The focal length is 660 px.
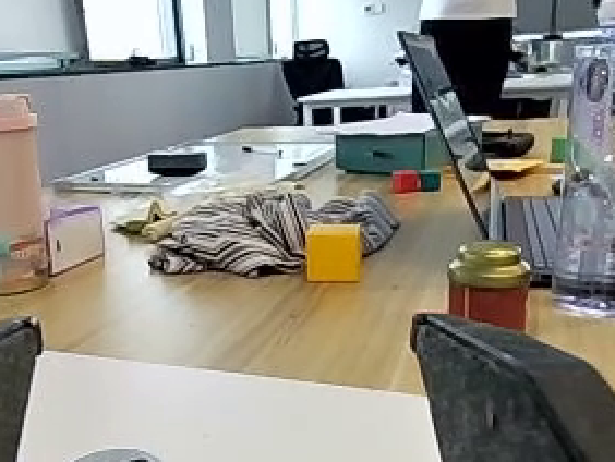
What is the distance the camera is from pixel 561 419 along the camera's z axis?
0.07 meters

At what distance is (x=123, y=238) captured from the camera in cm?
85.2

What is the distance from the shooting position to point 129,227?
34.67 inches

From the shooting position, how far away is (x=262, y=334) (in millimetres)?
521

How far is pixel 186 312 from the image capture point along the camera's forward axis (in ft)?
1.88

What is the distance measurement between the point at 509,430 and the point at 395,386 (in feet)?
1.22

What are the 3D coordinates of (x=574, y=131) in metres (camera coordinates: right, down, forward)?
(0.188, -0.068, 0.520)

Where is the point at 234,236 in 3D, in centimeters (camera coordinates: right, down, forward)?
(-7.9, 0.6, 71.0)

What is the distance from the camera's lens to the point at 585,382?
0.07 m

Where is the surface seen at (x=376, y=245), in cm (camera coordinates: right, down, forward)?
(7.4, 1.7, 75.4)

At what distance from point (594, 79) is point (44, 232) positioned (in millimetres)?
506

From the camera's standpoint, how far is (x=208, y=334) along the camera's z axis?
0.52 metres

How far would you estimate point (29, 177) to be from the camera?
0.64m

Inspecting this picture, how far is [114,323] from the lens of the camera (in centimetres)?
54.8
